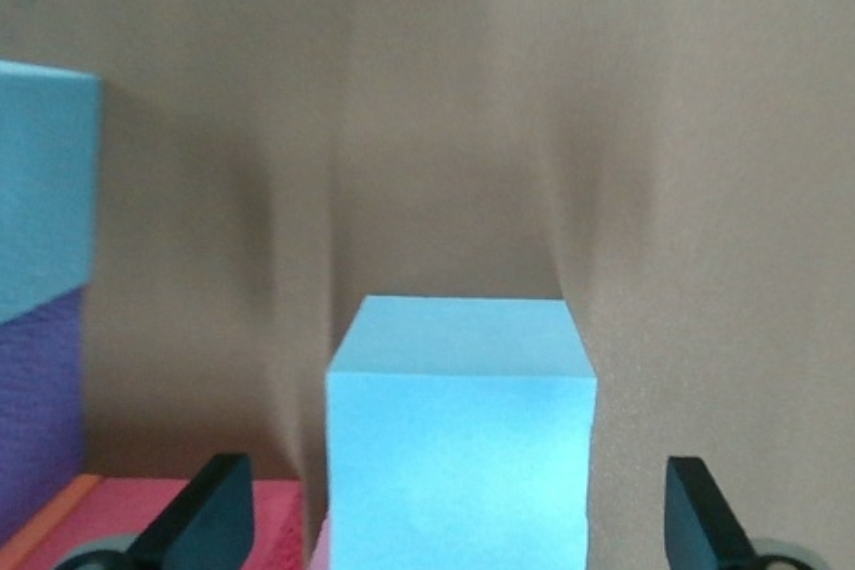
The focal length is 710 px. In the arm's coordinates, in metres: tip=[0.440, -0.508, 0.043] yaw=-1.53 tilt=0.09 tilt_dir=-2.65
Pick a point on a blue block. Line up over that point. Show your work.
Blue block: at (461, 403)
Where the gripper would land: (459, 497)
Error right in the image ~ 0.001 m
Error up in the image ~ 0.027 m
Image right, in the arm's axes = (cos(yaw), sin(yaw)) = (cos(-1.53), sin(-1.53)) = (0.041, -0.999)
Image up, in the arm's axes = (-sin(yaw), cos(yaw)) = (0.999, 0.041)
Move = error right * image right + error up * image up = 0.001 * (0.041, -0.999) + 0.027 * (0.999, 0.041) = (0.027, 0.000) m
Goal = tip + move = (0.440, -0.508) + (0.027, 0.000) = (0.467, -0.508) m
Distance to move = sqrt(0.027**2 + 0.000**2) = 0.027 m
Lined up to begin with (within 0.02 m)? 0.027 >= 0.02, so no
